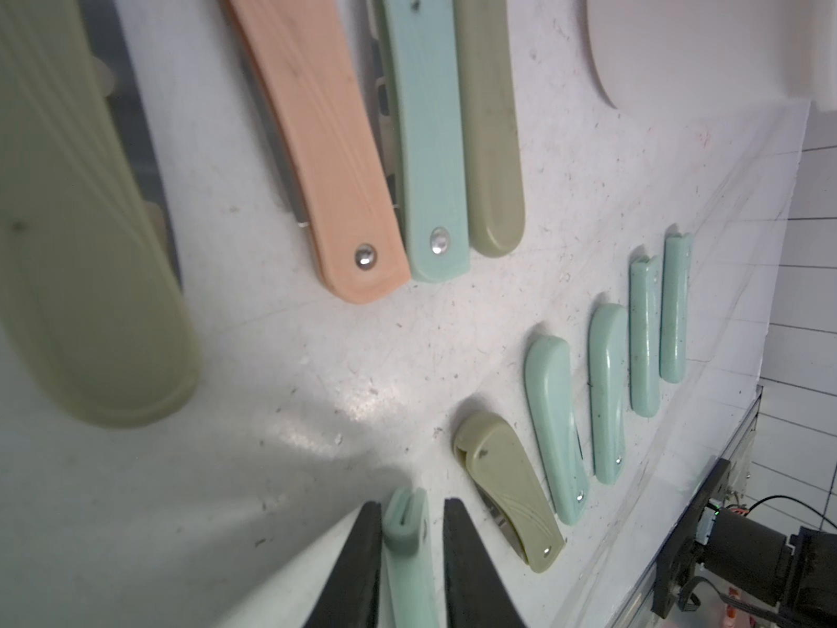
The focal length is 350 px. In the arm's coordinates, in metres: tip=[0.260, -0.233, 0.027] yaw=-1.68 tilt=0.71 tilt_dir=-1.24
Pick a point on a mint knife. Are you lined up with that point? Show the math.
Mint knife: pixel (404, 538)
Spot straight below the gripper: (372, 489)
Error right in the image ~ 0.001 m
Error up in the image ~ -0.007 m
Image right, in the arm's axes = (cos(yaw), sin(yaw)) = (cos(-1.68), sin(-1.68)) = (-0.109, -0.994)
Image up, in the arm's axes = (-sin(yaw), cos(yaw)) = (0.994, -0.109)
Move = error right * image right + error up * image up = 0.001 * (-0.109, -0.994) + (-0.007) * (0.994, -0.109) = (-0.007, 0.000) m
Goal = tip + move = (0.260, -0.233) + (-0.007, 0.000) = (0.253, -0.233) m
Length of the move = sqrt((-0.007)**2 + 0.000**2) = 0.007 m
Lined up (within 0.02 m)? 0.007 < 0.02, so yes
